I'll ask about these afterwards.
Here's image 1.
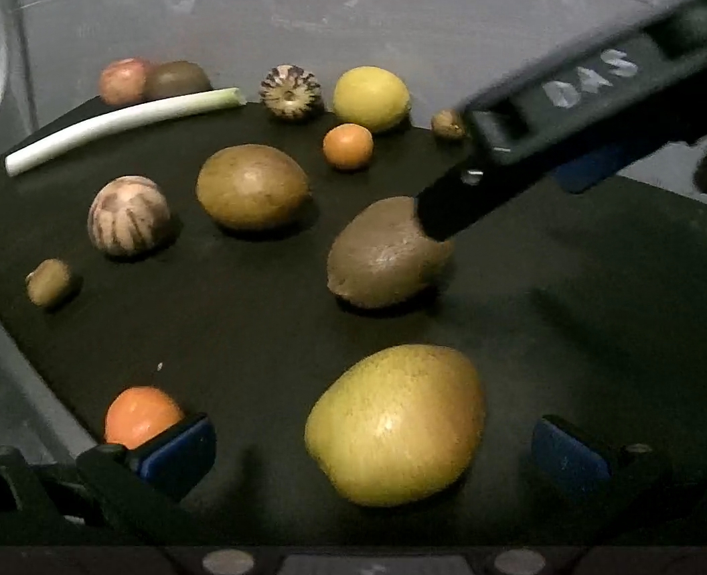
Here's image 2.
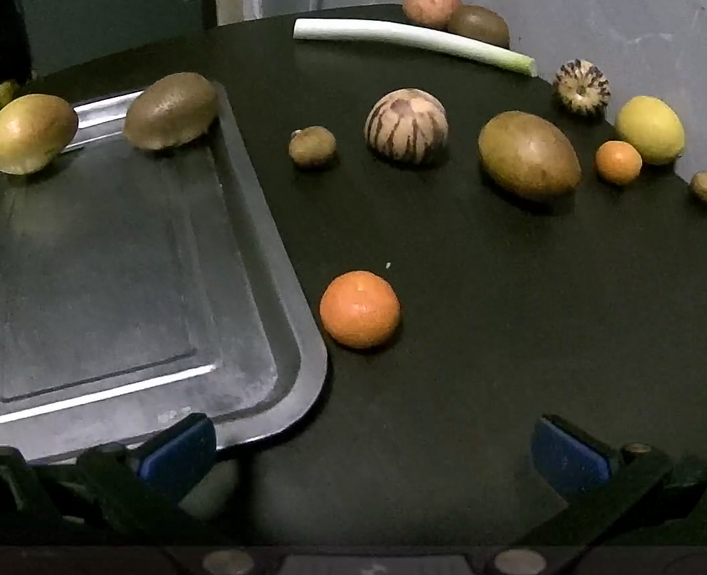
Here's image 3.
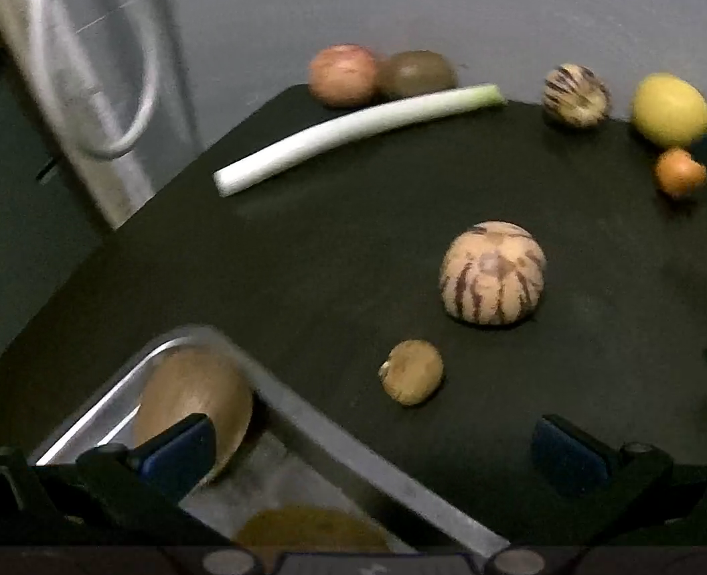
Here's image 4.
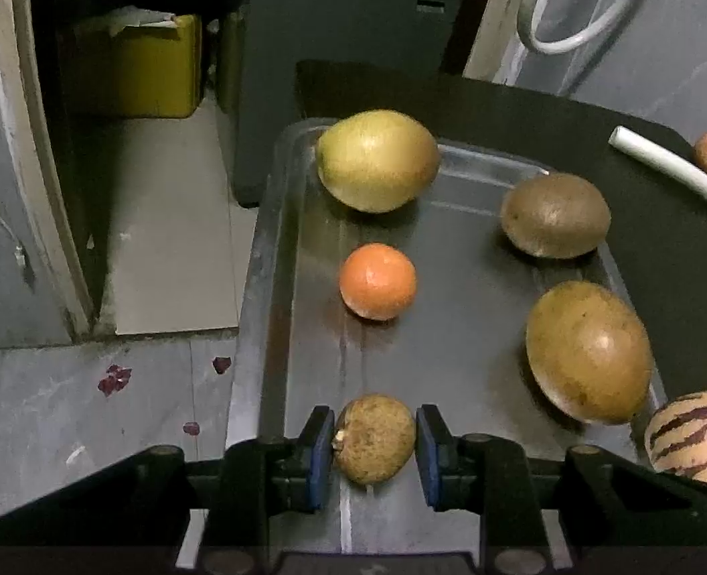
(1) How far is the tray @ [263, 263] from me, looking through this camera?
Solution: The camera is separated from the tray @ [263, 263] by 220 millimetres.
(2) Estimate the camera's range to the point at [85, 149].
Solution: The point at [85, 149] has a depth from the camera of 1376 millimetres.
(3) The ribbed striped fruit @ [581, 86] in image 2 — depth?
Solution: The camera depth at the ribbed striped fruit @ [581, 86] in image 2 is 376 millimetres.
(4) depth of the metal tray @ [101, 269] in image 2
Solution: The range from the camera to the metal tray @ [101, 269] in image 2 is 249 millimetres.
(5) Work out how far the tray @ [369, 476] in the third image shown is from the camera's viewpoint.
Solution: The distance from the camera to the tray @ [369, 476] in the third image shown comes out to 193 millimetres.
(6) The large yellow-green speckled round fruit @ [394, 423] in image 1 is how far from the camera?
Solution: The distance between the lens and the large yellow-green speckled round fruit @ [394, 423] in image 1 is 150 millimetres.
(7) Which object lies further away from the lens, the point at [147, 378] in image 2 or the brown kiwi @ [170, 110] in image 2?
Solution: Comparing how far the point at [147, 378] in image 2 and the brown kiwi @ [170, 110] in image 2 are from the camera, the farther is the brown kiwi @ [170, 110] in image 2.
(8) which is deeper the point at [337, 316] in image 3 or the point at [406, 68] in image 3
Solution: Comparing the point at [406, 68] in image 3 and the point at [337, 316] in image 3, the more distant object is the point at [406, 68] in image 3.
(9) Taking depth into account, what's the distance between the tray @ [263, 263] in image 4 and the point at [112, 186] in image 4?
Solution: Going straight from the tray @ [263, 263] in image 4 to the point at [112, 186] in image 4 covers 1298 millimetres.
